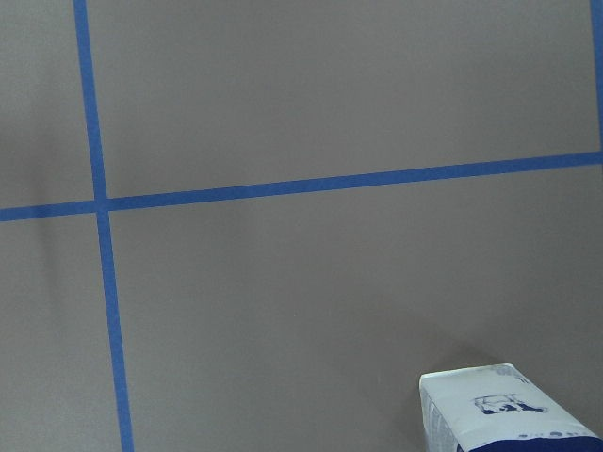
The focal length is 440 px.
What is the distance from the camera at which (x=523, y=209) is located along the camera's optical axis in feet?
1.126

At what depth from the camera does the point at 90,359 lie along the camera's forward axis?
1.161 ft

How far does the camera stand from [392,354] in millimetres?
349

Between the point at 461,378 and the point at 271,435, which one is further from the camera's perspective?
the point at 271,435

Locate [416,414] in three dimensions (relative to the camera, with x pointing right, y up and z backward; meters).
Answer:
(0.092, -0.149, -0.351)

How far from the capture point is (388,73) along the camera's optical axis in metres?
0.342

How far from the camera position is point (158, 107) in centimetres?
34.6

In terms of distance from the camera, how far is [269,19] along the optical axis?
342 millimetres

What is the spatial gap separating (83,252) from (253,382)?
172 mm

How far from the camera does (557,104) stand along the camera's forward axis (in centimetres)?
34.0

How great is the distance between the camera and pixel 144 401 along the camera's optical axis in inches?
13.96

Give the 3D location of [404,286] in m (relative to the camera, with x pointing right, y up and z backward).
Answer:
(0.081, -0.046, -0.347)

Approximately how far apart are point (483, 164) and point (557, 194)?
6.2cm

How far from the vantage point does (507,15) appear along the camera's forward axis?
338 mm

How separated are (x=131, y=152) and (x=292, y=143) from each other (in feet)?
0.420

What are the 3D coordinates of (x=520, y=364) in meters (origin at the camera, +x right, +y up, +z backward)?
(0.174, -0.108, -0.348)

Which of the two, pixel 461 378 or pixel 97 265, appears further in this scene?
pixel 97 265

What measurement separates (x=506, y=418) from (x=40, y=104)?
0.401m

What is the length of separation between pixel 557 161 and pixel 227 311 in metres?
0.285

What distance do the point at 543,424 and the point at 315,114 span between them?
256mm
